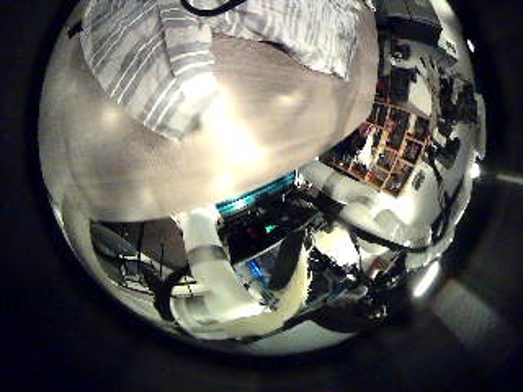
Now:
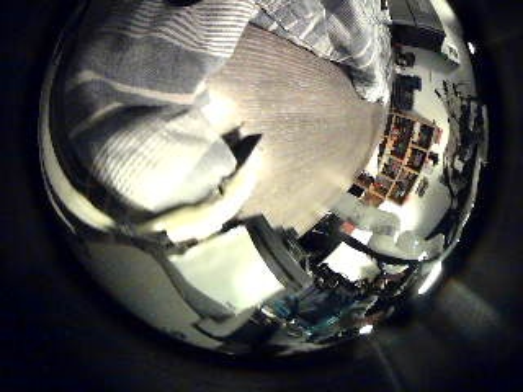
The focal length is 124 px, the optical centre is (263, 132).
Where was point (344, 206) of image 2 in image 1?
[318, 174]
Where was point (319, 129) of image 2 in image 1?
[247, 77]
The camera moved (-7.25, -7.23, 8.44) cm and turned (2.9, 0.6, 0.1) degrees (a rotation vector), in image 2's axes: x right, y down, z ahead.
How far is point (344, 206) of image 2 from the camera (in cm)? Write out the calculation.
Same point in image 1: (318, 174)
Lens distortion: too large to triangulate
Depth ~ 32.7 cm
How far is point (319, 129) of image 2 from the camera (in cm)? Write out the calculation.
Same point in image 1: (247, 77)
Lens distortion: small
With the camera's turn undone = (247, 77) rotated by (-2.9, -0.6, -0.1) degrees = (246, 84)
Shift in x = 246 - 319 = -73 px
Pixels from centre = 246 - 263 = -17 px
Depth = (focal length * move right - pixels from centre * move ahead) / shift = (124 * (-7.25) - (-17) * 8.44) / (-73) = (-899 - (-143.48)) / (-73) = -755.52 / (-73) = 10.3 cm
